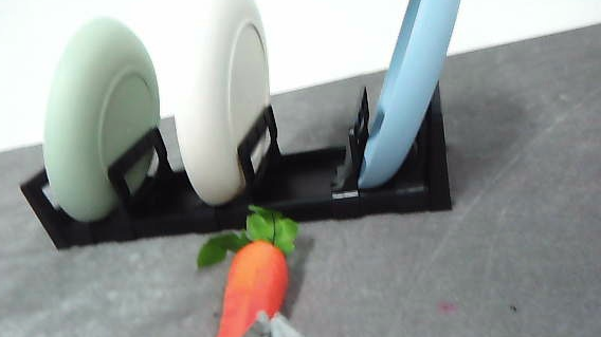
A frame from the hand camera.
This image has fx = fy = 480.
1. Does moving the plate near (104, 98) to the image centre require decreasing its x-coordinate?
No.
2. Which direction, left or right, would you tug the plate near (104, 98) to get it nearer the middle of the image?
Right.
